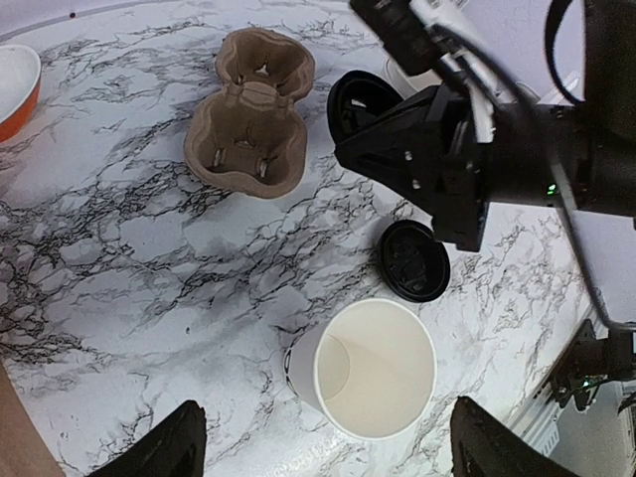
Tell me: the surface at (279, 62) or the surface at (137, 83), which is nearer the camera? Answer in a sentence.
Of the surface at (137, 83) and the surface at (279, 62), the one nearer the lens is the surface at (137, 83).
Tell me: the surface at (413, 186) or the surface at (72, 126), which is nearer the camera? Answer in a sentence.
Of the surface at (72, 126) and the surface at (413, 186), the one nearer the lens is the surface at (413, 186).
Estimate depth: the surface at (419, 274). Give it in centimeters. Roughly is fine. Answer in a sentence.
In this image, the depth of the surface at (419, 274) is roughly 35 cm.
